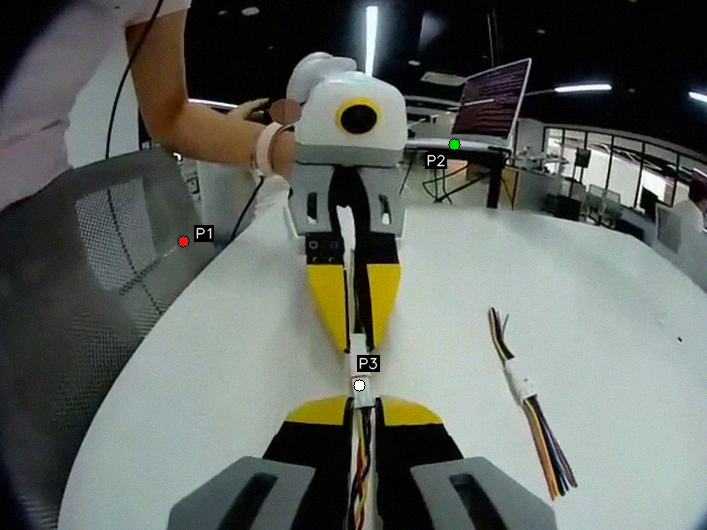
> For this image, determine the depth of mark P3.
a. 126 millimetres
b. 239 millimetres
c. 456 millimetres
a
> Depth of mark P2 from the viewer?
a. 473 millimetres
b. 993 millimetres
a
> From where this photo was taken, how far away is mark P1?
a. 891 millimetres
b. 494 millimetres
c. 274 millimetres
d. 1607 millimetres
c
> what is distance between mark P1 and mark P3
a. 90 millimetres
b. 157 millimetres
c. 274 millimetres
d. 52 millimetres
c
